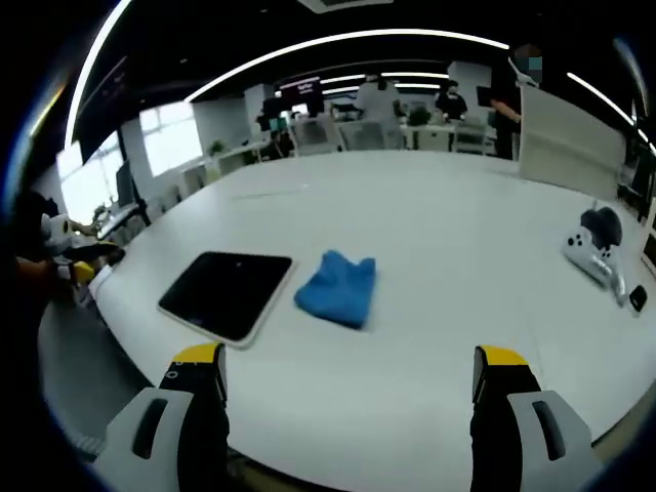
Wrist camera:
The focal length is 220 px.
The width of the cleaning cloth at pixel (338, 288) is 8.2 centimetres.
For the cleaning cloth at pixel (338, 288) versus the tabletop at pixel (451, 236), closer to the camera is the cleaning cloth.
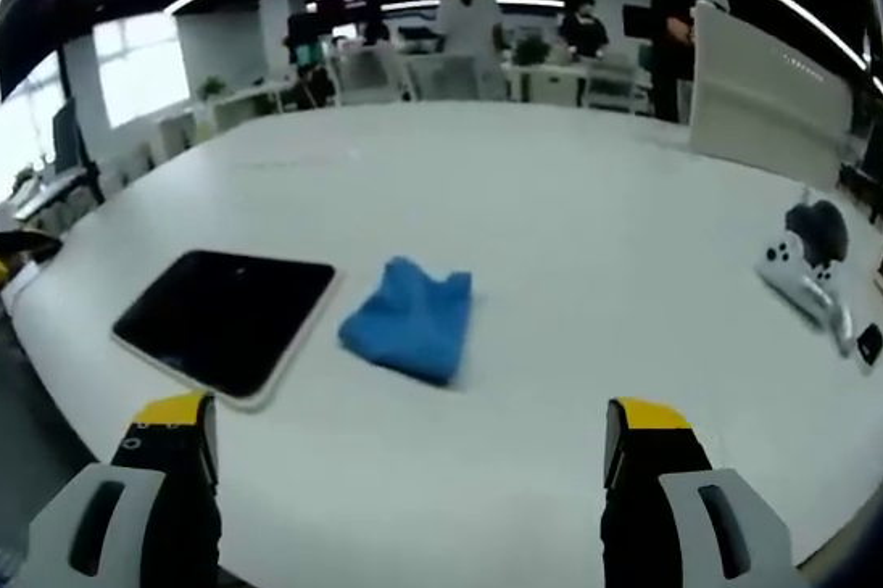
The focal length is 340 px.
The width of the crumpled blue cleaning cloth at pixel (410, 318) is 8.2 centimetres.
For the white table at pixel (555, 210) versus the crumpled blue cleaning cloth at pixel (410, 318), closer to the camera is the crumpled blue cleaning cloth.
